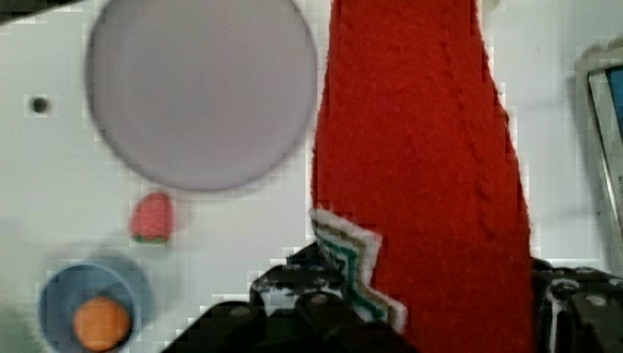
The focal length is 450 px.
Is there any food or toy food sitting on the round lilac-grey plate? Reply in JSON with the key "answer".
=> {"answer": "no"}
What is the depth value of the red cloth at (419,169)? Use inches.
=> 5.4 in
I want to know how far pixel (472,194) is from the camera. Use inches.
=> 5.3 in
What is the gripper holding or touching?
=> The gripper is at a red cloth with a patterned zigzag edge.
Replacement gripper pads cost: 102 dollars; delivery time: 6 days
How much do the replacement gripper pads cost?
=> The replacement gripper pads cost 102 dollars.
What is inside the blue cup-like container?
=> A round orange object is in the blue container.
